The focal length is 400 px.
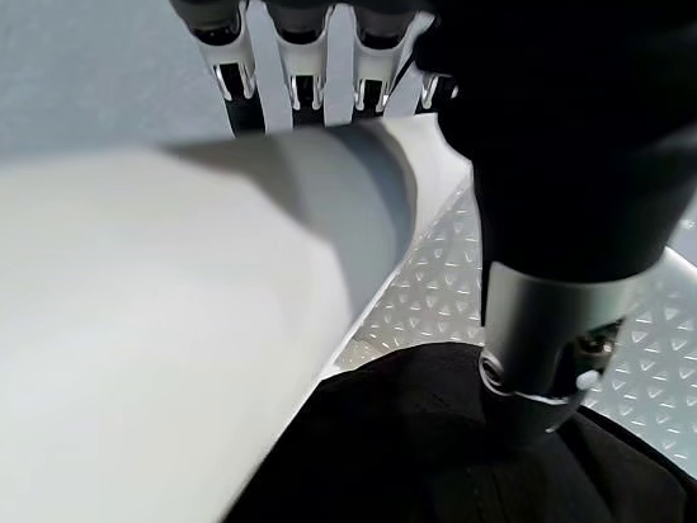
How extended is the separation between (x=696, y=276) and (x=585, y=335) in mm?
145

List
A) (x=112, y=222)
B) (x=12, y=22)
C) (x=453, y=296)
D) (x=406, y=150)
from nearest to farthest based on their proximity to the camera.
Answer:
(x=112, y=222), (x=406, y=150), (x=453, y=296), (x=12, y=22)

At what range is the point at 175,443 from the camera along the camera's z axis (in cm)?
5.8

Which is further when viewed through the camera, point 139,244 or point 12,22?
point 12,22

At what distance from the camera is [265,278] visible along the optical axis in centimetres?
7.5

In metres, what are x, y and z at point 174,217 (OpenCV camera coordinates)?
(-0.029, -0.007, 0.067)

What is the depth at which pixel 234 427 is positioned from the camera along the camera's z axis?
66mm

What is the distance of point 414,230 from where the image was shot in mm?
123

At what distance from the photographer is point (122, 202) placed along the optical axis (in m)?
0.064

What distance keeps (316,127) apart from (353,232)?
0.033m

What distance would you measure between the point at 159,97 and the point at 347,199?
1.738 ft

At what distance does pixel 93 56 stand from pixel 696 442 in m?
0.690

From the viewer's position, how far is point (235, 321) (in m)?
0.069

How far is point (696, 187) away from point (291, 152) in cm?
7.3

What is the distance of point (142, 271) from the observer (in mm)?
60

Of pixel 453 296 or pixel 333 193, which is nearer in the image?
pixel 333 193

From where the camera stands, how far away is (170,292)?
2.44 inches

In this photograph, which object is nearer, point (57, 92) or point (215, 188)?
point (215, 188)

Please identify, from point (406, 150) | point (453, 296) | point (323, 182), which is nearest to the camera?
point (323, 182)

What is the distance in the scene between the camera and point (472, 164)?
0.062 m

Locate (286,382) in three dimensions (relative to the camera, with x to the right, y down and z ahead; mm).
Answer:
(-12, 24, 77)

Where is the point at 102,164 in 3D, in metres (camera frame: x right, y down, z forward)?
(-0.042, -0.016, 0.069)

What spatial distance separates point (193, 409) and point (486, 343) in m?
0.057
